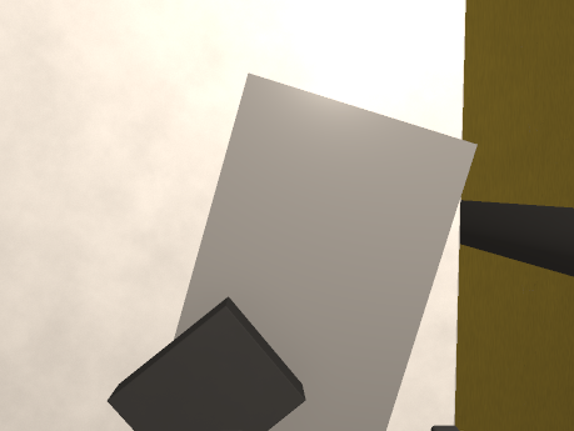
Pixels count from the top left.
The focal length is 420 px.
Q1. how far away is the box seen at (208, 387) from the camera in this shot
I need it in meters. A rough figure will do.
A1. 0.33 meters

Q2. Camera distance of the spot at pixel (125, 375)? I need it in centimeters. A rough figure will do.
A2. 36 centimeters

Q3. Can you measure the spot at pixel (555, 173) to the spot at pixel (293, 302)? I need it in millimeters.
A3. 931 millimeters

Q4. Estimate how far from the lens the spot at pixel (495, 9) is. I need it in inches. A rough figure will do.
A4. 38 inches

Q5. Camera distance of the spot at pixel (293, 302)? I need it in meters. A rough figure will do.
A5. 0.36 meters

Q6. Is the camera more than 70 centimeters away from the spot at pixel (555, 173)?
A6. yep

